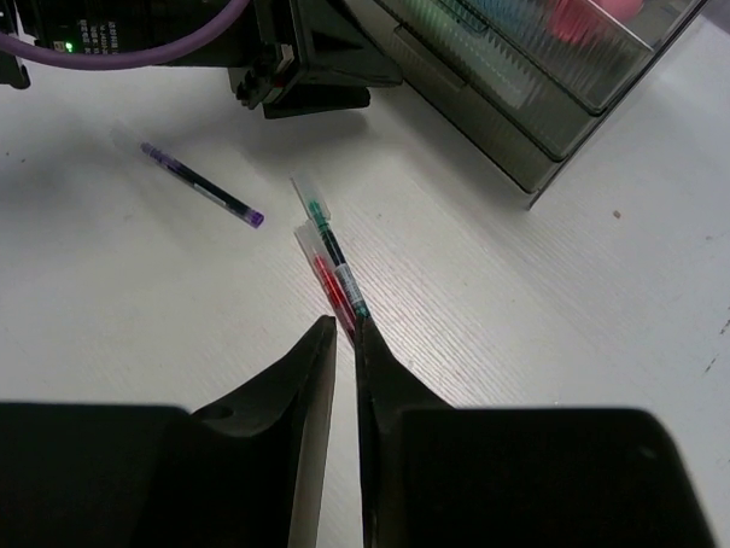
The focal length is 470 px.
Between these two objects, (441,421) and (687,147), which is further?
(687,147)

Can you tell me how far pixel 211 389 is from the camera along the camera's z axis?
1.038 ft

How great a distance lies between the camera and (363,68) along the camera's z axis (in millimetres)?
307

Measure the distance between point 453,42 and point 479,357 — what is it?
22.3 cm

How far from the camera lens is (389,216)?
36.1 cm

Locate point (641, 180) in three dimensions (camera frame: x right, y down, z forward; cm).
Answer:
(22.5, -7.6, 38.0)

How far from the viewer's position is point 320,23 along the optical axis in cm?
28.6

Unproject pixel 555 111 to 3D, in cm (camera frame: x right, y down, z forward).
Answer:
(12.2, -10.4, 30.1)

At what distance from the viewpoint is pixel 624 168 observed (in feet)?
1.257

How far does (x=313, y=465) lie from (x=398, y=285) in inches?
9.72

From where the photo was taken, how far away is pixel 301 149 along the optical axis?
375mm

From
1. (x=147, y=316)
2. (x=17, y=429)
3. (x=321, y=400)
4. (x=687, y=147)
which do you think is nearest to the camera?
(x=17, y=429)

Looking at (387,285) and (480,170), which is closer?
(387,285)

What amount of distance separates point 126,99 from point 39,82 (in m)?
0.074

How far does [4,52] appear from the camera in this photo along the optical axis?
0.228 metres

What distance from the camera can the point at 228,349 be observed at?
32.5cm

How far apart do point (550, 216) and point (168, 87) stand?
0.327 m

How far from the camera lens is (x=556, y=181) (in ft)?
1.235

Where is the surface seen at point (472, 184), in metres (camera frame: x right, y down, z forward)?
(0.085, -0.071, 0.372)

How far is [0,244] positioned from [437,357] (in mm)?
327

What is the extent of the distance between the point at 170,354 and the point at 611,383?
307 millimetres

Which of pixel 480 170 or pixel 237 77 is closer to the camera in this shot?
pixel 237 77

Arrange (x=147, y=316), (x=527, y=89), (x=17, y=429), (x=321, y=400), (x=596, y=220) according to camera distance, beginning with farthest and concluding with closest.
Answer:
(x=596, y=220), (x=147, y=316), (x=527, y=89), (x=321, y=400), (x=17, y=429)
